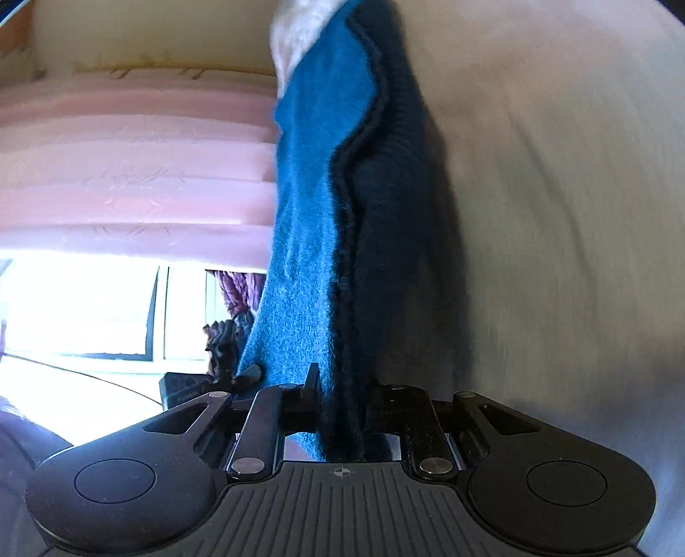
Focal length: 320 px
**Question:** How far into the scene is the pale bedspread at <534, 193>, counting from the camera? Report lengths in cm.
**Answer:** It's about 12.7 cm away.

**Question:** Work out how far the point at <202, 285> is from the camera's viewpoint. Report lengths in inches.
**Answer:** Depth: 62.2 in.

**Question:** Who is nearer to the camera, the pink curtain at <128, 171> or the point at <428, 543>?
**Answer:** Closer: the point at <428, 543>

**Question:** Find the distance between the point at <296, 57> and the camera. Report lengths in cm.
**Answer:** Its depth is about 46.2 cm.

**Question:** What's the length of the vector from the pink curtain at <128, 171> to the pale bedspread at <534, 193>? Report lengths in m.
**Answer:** That's roughly 1.242 m.

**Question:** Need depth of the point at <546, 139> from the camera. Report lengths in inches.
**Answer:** Estimated at 4.7 in.

